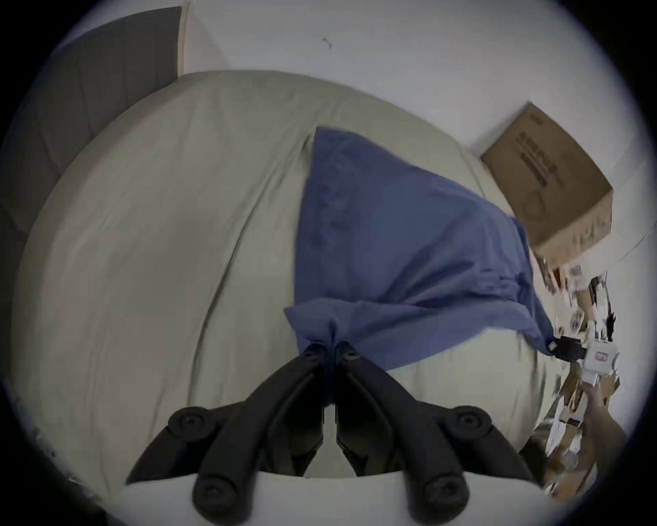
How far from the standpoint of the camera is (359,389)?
0.221 feet

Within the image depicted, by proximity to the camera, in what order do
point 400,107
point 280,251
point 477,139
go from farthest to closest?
1. point 477,139
2. point 400,107
3. point 280,251

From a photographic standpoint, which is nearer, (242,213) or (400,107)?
(242,213)

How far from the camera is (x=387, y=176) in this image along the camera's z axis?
0.825ft

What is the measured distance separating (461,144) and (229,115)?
0.972 meters

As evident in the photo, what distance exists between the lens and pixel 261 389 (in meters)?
0.064

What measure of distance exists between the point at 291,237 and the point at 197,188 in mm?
123

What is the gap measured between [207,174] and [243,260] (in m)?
0.125

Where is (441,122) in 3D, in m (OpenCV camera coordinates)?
(0.518, -0.650, 0.637)

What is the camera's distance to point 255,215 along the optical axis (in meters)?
0.179

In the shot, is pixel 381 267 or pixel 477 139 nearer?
pixel 381 267

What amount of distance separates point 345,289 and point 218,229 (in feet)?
0.426

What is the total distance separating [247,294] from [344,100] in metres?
0.540

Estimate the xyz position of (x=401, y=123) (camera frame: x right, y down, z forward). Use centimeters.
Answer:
(21.0, -40.7, 44.6)

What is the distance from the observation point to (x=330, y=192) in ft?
0.708

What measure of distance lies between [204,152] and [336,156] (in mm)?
184

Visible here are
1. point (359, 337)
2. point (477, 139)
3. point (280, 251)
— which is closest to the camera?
point (359, 337)

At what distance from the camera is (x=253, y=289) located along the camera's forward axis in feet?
0.493

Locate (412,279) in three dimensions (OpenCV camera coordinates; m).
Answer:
(0.085, 0.016, 0.186)

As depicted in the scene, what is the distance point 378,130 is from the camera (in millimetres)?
359

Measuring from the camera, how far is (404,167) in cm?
27.8

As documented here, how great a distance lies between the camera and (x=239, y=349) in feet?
0.418

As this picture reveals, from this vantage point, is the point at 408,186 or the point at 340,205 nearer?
the point at 340,205
